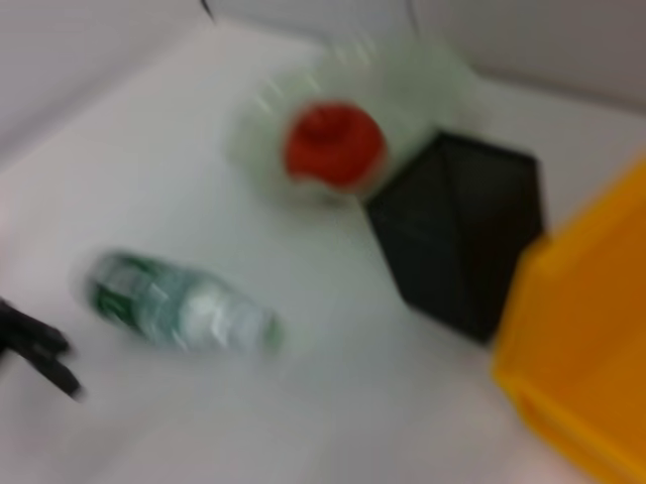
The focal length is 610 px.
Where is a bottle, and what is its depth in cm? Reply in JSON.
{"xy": [181, 307], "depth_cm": 41.1}
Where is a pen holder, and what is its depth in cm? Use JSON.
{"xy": [460, 232], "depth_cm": 31.6}
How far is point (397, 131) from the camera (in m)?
0.533
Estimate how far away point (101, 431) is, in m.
0.427
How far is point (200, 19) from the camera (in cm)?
83.7
